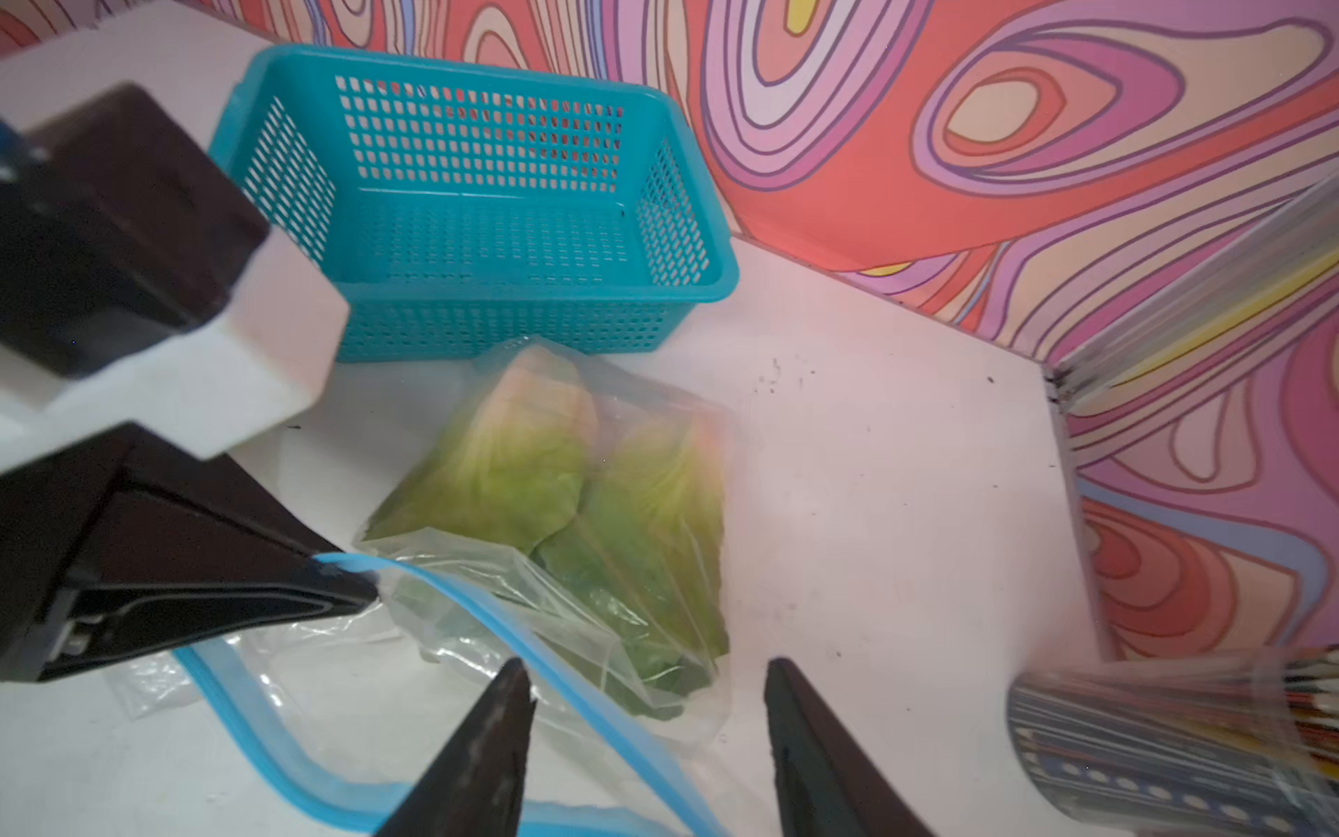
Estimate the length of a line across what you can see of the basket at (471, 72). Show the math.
True span ≈ 24.9 cm
Edges: (470, 63), (478, 355)
Span in pixels = √((478 - 470)² + (355 - 63)²) = 292 px
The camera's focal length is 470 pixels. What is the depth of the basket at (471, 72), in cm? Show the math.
Depth = focal length · true span / span in pixels = 470 · 24.9 / 292 = 40.1 cm
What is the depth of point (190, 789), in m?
0.237
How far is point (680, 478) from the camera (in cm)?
27.9
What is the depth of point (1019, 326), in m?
0.557
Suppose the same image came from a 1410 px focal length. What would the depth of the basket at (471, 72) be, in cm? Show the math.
Depth = focal length · true span / span in pixels = 1410 · 24.9 / 292 = 120.2 cm
